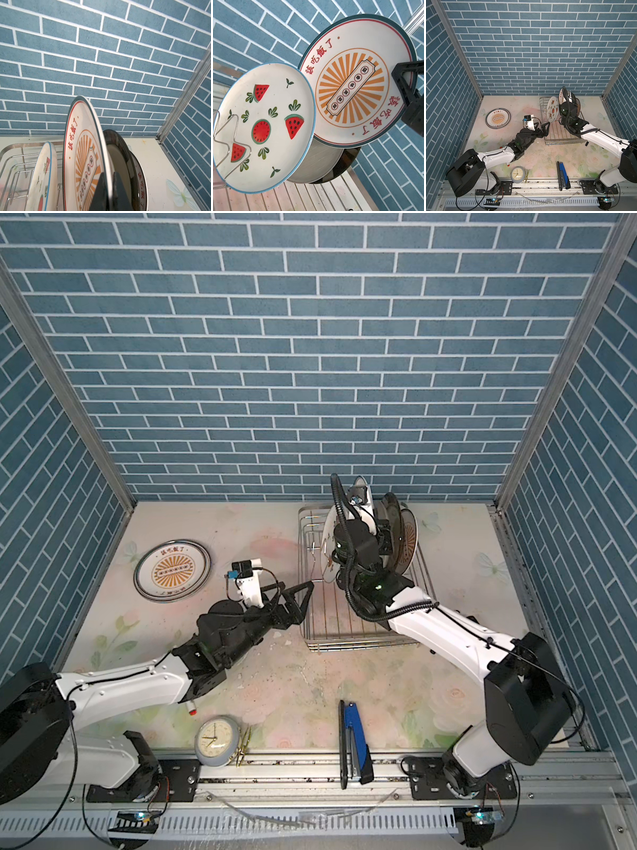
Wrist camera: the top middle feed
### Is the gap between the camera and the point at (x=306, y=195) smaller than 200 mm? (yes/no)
no

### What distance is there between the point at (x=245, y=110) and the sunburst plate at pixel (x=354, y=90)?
193 mm

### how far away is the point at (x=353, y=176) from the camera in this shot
The camera is 623 mm from the point at (x=353, y=176).

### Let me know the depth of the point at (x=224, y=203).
Estimated at 254 mm.

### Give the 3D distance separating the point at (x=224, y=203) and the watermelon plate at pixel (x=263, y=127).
Approximately 130 mm.

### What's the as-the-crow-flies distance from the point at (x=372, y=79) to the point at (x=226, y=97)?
They're about 258 mm apart.

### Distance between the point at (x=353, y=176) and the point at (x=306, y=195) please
285 mm

